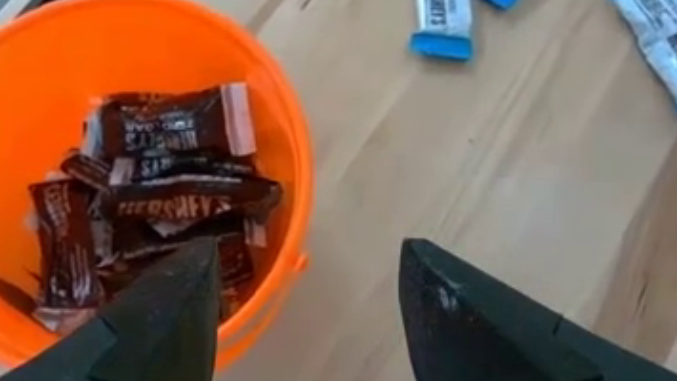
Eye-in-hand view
Would the gripper still be short of the orange cup at (109, 42) after advancing 0.3 m in the direction it points? Return JSON. -> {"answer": false}
What's the approach distance from the fingertips to the candy bar at (439, 40)? Report lengths in m. Return JSON. -> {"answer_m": 0.250}
Tell me whether the candy bar at (439, 40) is above or below the gripper axis in the wrist view, and how far. Report lengths in m. Return JSON. Use signs: + is down. -> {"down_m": -0.002}
Do you need to move left to be aligned with the orange cup at (109, 42)? Return JSON. -> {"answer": true}
Whether the candy bar at (439, 40) is to the gripper's right. Return JSON. -> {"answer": true}
up or down in the cam view to aim at the orange cup at (109, 42)
Return JSON. -> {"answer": "up"}
